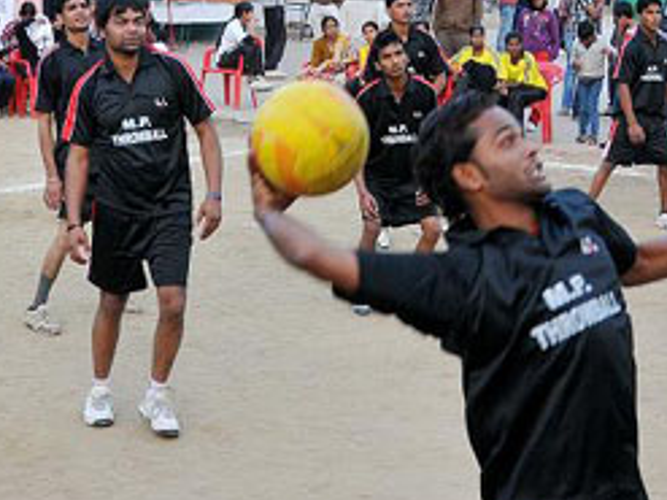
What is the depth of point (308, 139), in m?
4.250
